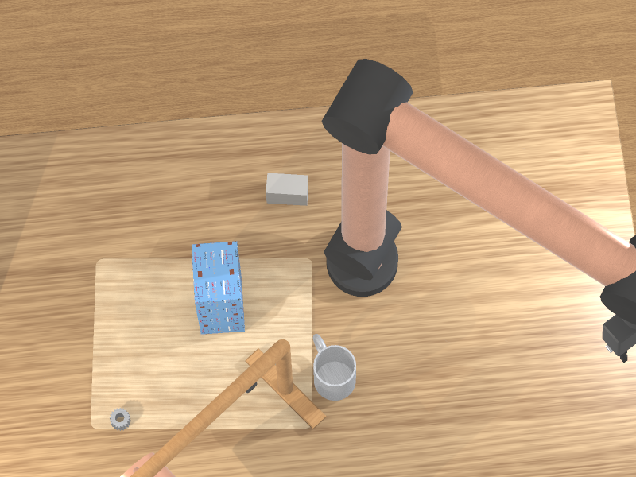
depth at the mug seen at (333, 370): 12.2 feet
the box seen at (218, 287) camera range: 11.8 feet
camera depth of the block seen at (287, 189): 12.4 feet
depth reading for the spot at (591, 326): 12.3 feet
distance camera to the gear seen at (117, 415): 12.1 feet
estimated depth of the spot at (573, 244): 10.3 feet
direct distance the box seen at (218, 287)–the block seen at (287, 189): 0.9 feet
